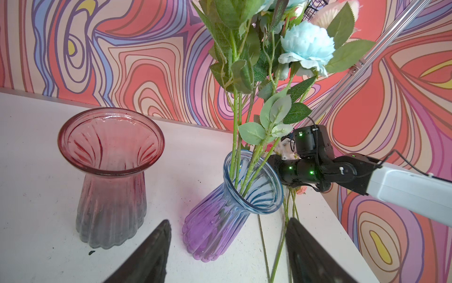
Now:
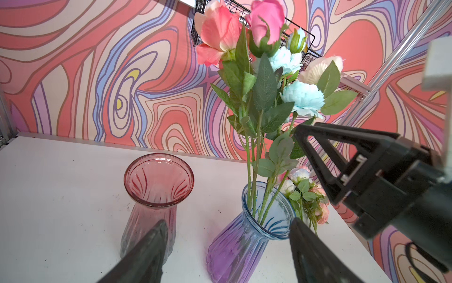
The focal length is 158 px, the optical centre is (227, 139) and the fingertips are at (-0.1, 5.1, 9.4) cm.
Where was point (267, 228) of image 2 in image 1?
[249, 200]
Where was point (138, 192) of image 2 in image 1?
[86, 157]
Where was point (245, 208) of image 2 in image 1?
[226, 179]
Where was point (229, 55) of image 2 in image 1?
out of view
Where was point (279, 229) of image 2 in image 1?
[262, 202]
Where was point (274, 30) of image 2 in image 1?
out of view
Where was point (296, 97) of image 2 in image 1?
[303, 41]
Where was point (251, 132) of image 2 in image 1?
[245, 85]
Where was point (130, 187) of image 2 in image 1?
[70, 149]
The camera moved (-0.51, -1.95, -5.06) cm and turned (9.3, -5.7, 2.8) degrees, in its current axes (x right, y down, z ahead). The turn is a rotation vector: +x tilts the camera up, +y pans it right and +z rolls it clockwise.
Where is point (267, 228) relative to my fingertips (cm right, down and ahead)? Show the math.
Same point in image 1: (249, 200)
Lens distortion: small
Without the rotation = (249, 200) rotated by (-9.3, 5.7, -2.8) degrees = (272, 232)
Parallax in x = 272 - 267 = 5 px, too small to triangulate
Depth by eye ~ 29.6 cm
Right of the camera ~ 7.5 cm
Down from the camera ~ 15.6 cm
Offset = (right, down, depth) - fingertips = (7.5, 15.6, 29.6) - (-0.1, 5.1, 9.4) = (7.6, 10.5, 20.2) cm
Between the fingers? no
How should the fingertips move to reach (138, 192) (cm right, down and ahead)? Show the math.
Same point in image 1: (86, 157)
Lens distortion: small
Without the rotation = (86, 157) rotated by (-9.3, 5.7, -2.8) degrees = (109, 187)
Parallax in x = 109 - 138 = -29 px
Pixels from centre = 109 - 227 = -118 px
Depth = (focal length * move right - pixels from centre * move ahead) / parallax = (158 * (-0.51) - (-118) * (-5.06)) / (-29) = (-80.58 - 597.08) / (-29) = -677.66 / (-29) = 23.4 cm
Right of the camera ~ -13.2 cm
Down from the camera ~ 7.3 cm
Offset = (right, down, depth) - fingertips = (-13.2, 7.3, 23.4) - (-0.1, 5.1, 9.4) = (-13.1, 2.2, 14.0) cm
Between the fingers? no
